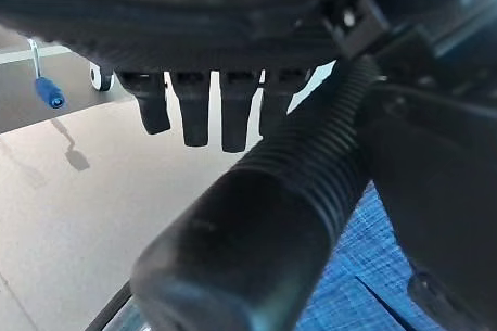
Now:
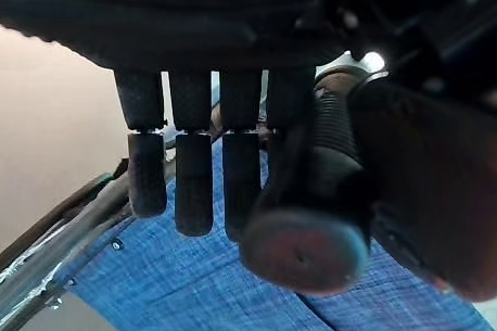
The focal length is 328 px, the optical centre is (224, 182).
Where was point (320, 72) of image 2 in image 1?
hidden
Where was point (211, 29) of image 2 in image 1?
on the gripper
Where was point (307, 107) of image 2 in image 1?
on the gripper
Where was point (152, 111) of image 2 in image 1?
on the gripper
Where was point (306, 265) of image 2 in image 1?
on the gripper
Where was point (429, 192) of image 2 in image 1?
on the gripper
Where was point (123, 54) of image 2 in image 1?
on the gripper
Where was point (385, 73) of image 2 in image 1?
on the gripper
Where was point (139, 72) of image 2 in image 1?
on the gripper
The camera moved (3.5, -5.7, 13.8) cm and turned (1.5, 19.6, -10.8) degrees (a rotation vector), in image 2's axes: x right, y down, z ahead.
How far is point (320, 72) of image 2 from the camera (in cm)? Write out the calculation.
In image 1: hidden, so can't triangulate
Estimated depth ≈ 14.7 cm
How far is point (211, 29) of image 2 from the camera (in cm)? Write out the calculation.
In image 1: it moves with the camera, so can't triangulate
Estimated depth ≈ 6.2 cm
